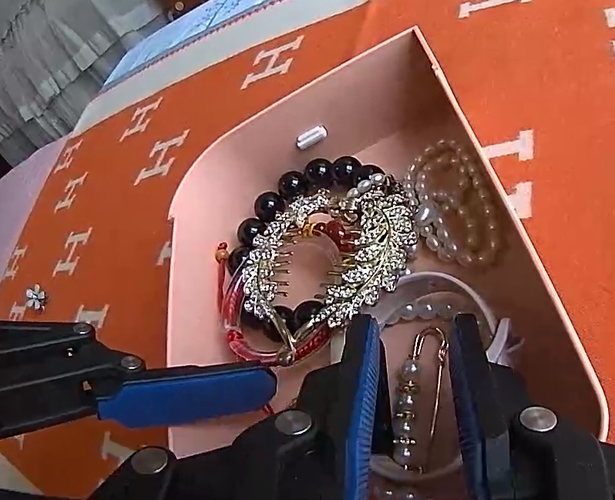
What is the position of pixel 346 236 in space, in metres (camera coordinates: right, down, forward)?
(0.016, -0.006, 0.188)

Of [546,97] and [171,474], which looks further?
[546,97]

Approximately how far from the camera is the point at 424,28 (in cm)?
26.2

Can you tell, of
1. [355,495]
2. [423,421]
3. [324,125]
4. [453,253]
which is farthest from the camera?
[324,125]

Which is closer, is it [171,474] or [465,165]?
[171,474]

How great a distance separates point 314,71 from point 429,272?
190 mm

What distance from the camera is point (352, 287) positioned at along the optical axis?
0.570 feet

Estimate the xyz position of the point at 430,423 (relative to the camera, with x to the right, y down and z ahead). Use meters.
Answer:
(0.038, 0.058, 0.144)

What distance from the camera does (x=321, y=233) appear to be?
200 millimetres

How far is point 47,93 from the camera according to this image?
185.0 cm

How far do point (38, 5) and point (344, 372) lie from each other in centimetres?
204.3

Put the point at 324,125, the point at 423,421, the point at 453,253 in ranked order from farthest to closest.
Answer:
1. the point at 324,125
2. the point at 453,253
3. the point at 423,421

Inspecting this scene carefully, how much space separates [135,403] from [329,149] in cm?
14.7

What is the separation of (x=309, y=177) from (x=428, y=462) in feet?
0.451

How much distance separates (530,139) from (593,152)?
0.029 metres

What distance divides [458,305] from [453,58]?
0.149 m

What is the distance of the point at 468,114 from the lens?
0.210 m

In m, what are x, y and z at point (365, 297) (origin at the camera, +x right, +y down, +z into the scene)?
(0.021, 0.018, 0.171)

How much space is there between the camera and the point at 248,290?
0.204m

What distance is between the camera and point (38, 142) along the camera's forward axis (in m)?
2.140

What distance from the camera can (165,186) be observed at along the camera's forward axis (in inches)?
12.72

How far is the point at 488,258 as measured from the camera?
163 millimetres

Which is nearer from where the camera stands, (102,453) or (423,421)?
(423,421)
